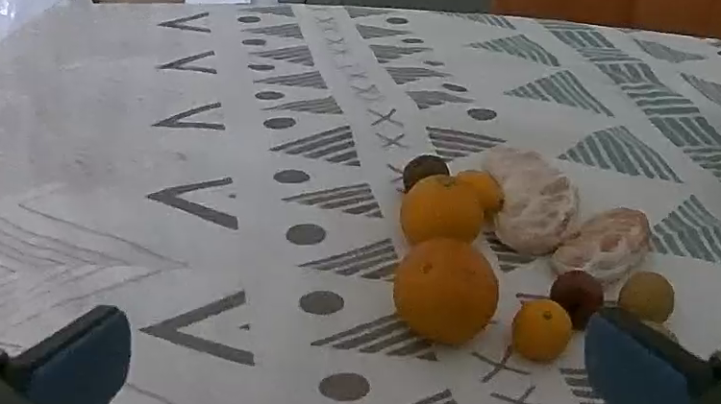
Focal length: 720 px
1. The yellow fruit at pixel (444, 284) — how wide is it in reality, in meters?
Around 0.042 m, I'd say.
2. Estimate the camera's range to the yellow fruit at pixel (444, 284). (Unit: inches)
Close to 10.5 in.
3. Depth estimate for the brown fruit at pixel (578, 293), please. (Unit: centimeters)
28.7 cm, roughly.
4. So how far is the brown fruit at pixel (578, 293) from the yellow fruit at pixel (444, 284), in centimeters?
Straight line: 6.3 cm.
